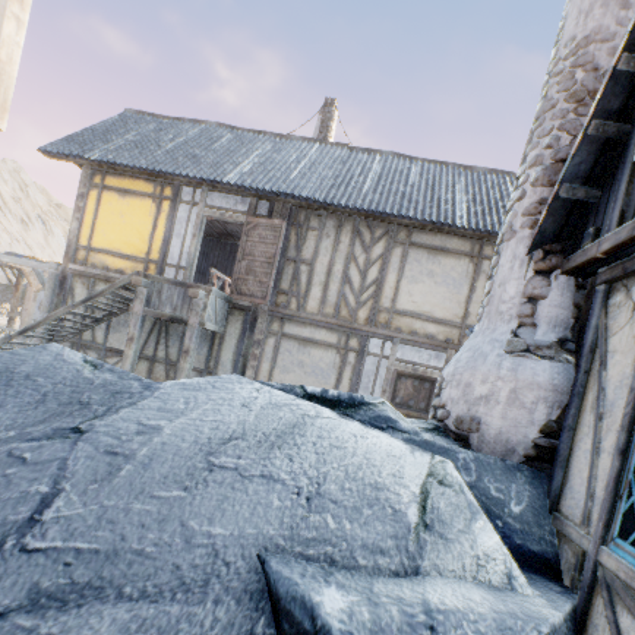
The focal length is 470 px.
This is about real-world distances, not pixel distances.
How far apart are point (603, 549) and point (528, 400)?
134 centimetres

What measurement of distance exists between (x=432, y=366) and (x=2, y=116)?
9.79 m

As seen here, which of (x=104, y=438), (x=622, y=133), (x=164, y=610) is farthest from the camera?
(x=622, y=133)

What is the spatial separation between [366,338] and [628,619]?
386 inches

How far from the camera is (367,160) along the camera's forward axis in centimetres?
1503

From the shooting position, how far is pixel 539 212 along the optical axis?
449cm

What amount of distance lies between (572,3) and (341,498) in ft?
16.9

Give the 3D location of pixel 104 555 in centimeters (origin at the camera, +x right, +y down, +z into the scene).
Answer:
(-98, 109, 198)

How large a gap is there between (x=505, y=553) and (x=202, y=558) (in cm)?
186

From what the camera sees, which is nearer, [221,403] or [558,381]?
[221,403]

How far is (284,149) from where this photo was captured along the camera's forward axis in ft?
49.1

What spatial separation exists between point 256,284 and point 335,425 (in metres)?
9.48

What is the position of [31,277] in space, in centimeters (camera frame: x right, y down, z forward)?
(-1000, -134, 1615)

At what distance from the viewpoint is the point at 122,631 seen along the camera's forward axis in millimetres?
1718

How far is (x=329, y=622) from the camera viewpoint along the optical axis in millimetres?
1779

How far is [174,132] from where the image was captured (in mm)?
15292

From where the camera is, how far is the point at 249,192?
1244 cm

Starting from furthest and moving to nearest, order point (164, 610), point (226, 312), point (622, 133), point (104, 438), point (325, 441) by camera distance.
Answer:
point (226, 312), point (622, 133), point (325, 441), point (104, 438), point (164, 610)

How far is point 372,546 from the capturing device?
2414mm

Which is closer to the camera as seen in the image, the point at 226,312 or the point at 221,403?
the point at 221,403

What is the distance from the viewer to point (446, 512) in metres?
2.88

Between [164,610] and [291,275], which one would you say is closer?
[164,610]

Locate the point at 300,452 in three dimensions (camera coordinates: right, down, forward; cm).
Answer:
(-11, 84, 279)
